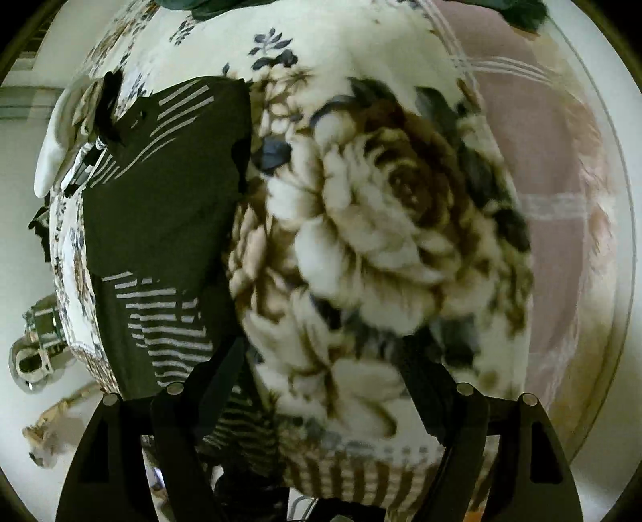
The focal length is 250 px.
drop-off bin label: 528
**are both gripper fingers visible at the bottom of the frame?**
yes, both visible

**How far off is point (433, 345) from the floral blanket at (381, 224)? Give it in inches.**
4.8 inches

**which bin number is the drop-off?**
bin 528

**Estimate depth: the floral blanket at (381, 224). Give it in inches.**
8.4 inches

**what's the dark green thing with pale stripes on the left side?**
It's a piece of clothing laid out flat.

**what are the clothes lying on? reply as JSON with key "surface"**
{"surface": "floral blanket"}

